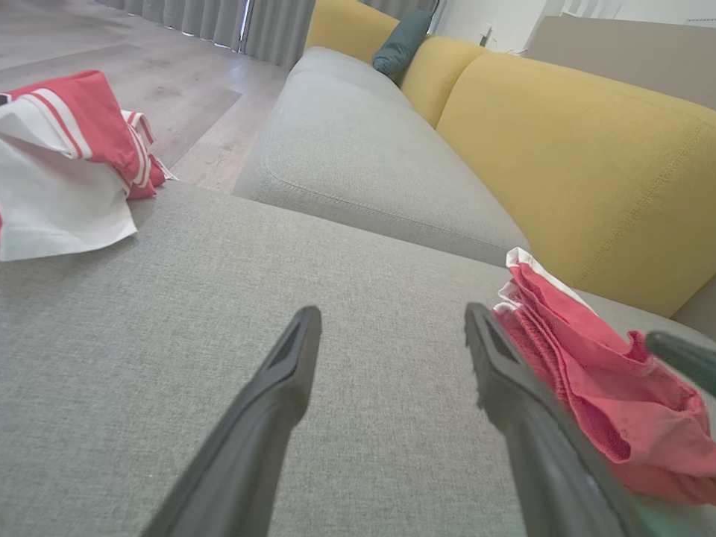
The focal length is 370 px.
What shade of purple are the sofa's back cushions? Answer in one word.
Yellow
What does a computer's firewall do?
It monitors network traffic and blocks connections that its rules don't allow.
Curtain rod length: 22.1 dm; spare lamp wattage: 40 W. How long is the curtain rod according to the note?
22.1 dm
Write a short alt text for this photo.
A gripper reaches over a grey and yellow sofa with red and white cloths lying on it.
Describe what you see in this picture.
A robot gripper's dark fingers point over a grey sofa seat with a red and white cloth on either side, with yellow back cushions and a wooden-look floor behind.
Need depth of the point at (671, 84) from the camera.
About 86.7 cm
